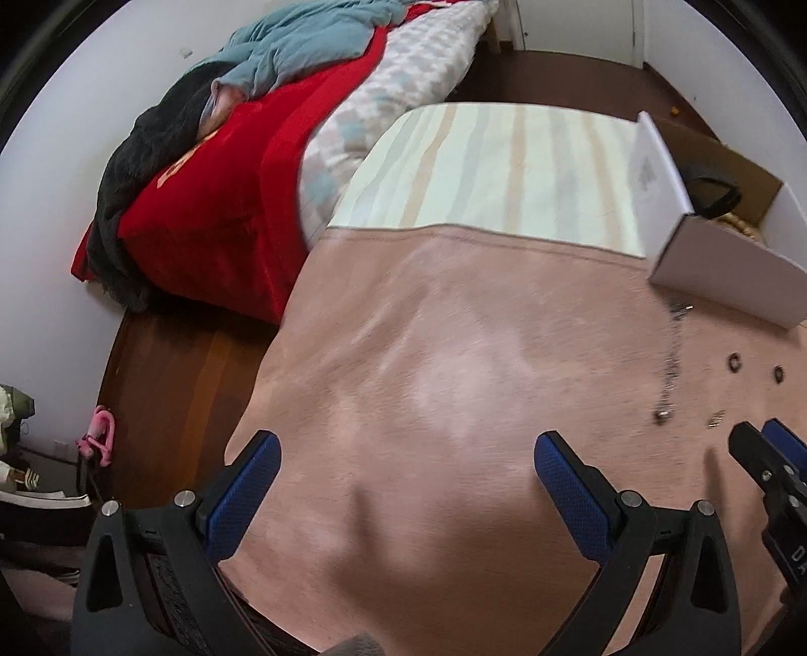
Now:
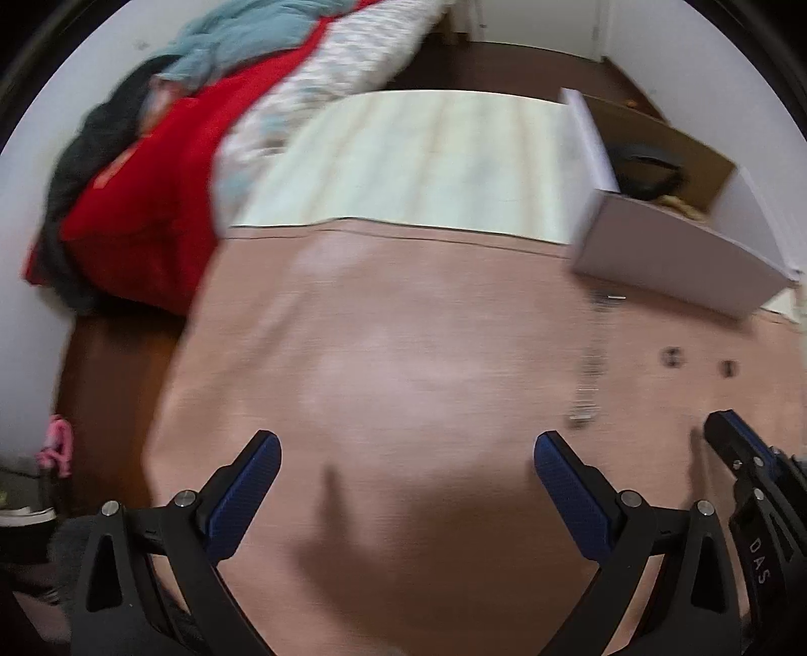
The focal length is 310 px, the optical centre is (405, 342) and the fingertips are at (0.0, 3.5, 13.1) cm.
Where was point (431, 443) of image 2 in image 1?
[527, 438]
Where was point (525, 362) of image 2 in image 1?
[616, 364]
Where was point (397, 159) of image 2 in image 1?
[485, 170]
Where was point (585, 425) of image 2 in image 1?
[665, 422]
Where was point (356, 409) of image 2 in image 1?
[464, 405]
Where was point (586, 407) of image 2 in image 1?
[666, 405]
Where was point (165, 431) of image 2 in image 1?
[250, 424]
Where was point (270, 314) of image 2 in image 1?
[373, 312]
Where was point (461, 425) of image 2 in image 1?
[562, 420]
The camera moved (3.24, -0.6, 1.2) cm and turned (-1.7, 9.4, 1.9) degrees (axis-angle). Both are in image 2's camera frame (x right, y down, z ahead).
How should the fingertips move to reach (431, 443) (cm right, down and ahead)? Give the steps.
Match in image 1: (527, 438)
Lens distortion: too large to triangulate
Estimated depth ≈ 14.5 cm
Right of the camera ≈ 1.3 cm
Down from the camera ≈ 4.9 cm
Offset = (right, down, depth) − fingertips = (1.3, 4.9, 14.5) − (0.0, 3.5, 13.1) = (1.3, 1.4, 1.4) cm
Would closing now pinch that exact spot? maybe
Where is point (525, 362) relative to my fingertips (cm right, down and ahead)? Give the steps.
Match in image 1: (616, 364)
Lens distortion: too large to triangulate
Estimated depth ≈ 15.2 cm
Right of the camera ≈ 6.2 cm
Down from the camera ≈ 1.0 cm
Offset = (right, down, depth) − fingertips = (6.2, 1.0, 15.2) − (0.0, 3.5, 13.1) = (6.2, -2.5, 2.1) cm
Would closing now pinch that exact spot? no
